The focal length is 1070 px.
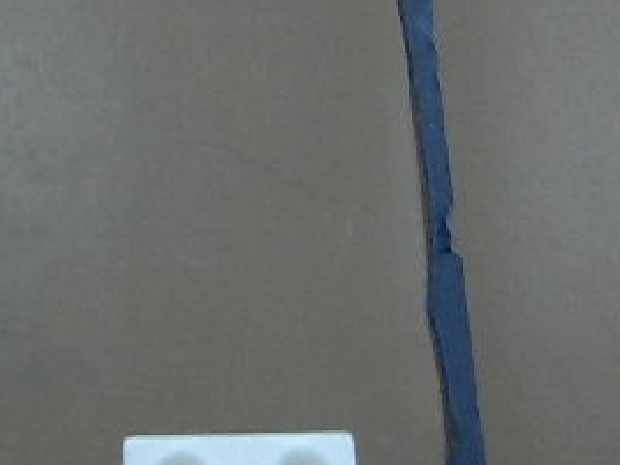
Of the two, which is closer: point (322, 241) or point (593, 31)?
point (322, 241)

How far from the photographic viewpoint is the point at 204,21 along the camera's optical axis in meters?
0.265

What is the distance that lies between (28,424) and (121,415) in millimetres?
19

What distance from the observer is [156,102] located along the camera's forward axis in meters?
0.254

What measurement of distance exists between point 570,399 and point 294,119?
0.288ft

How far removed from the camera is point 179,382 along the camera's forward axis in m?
0.229

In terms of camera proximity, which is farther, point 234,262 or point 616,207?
point 616,207

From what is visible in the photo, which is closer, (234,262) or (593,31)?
(234,262)

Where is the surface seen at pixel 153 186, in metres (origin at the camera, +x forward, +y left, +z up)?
(0.245, 0.036, 0.011)

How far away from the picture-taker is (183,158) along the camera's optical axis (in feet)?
0.818

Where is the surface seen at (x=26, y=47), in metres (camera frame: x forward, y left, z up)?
(0.254, 0.069, 0.045)

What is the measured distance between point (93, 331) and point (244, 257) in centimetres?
3.8

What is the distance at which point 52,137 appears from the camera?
9.67 inches

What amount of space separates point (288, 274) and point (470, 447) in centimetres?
5.3

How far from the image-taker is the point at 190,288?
0.238 meters

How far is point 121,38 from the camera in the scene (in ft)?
0.849

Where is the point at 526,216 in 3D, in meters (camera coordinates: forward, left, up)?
(0.258, -0.050, 0.004)

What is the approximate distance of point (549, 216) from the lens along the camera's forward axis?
10.22 inches

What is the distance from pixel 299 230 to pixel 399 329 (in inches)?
1.23

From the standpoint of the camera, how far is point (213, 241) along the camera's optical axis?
24.3cm
